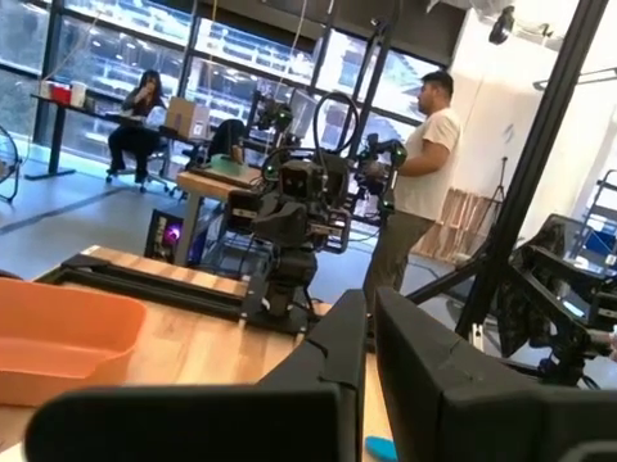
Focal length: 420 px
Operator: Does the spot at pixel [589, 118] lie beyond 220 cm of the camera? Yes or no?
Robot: yes
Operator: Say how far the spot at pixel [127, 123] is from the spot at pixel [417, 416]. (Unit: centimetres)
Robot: about 446.3 cm
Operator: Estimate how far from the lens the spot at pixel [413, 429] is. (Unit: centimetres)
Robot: about 7.1 cm
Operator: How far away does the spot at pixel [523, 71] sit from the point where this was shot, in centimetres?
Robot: about 450.0 cm
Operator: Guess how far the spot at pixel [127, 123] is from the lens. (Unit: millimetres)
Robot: about 4050 mm
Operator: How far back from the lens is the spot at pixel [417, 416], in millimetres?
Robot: about 69 mm
